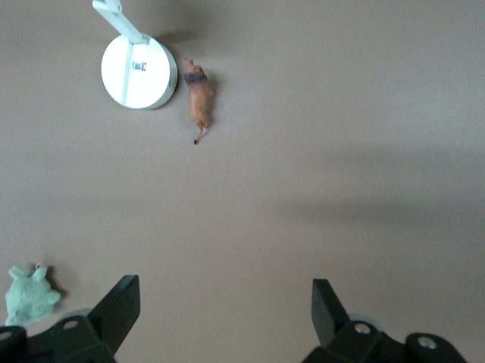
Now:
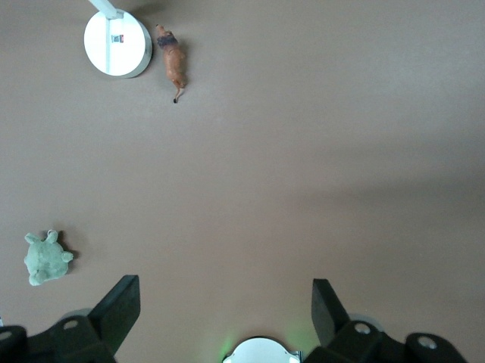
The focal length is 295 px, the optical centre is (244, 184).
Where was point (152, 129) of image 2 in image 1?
[166, 169]
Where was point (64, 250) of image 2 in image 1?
[51, 289]
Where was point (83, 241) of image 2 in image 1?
[74, 281]
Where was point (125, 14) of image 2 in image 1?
[151, 40]
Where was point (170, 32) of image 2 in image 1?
[199, 68]
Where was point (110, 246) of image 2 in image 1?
[103, 290]
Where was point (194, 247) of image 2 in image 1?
[197, 305]
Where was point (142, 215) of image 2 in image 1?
[143, 262]
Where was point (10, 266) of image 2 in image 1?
out of view
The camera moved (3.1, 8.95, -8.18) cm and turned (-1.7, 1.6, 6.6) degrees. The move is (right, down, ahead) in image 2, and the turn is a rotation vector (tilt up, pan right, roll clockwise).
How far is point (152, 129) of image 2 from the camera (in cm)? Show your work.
Match in image 1: (166, 169)
Lens distortion: small
Without the rotation = (166, 169) rotated by (1.7, -1.6, -6.6) degrees = (155, 170)
Parallax in y = 170 - 129 = 41 px
Pixels from centre = 170 - 184 = -14 px
Depth = (focal length * move down - pixels from centre * move ahead) / parallax = (295 * 8.95 - (-14) * (-8.18)) / 41 = (2640.25 - 114.52) / 41 = 2525.73 / 41 = 61.6 cm
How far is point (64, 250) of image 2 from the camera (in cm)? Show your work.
Match in image 1: (51, 289)
Lens distortion: small
Without the rotation = (51, 289) rotated by (1.7, -1.6, -6.6) degrees = (54, 303)
Parallax in y = 303 - 250 = 53 px
Pixels from centre = 303 - 184 = 119 px
Depth = (focal length * move down - pixels from centre * move ahead) / parallax = (295 * 8.95 - 119 * (-8.18)) / 53 = (2640.25 - (-973.42)) / 53 = 3613.67 / 53 = 68.2 cm
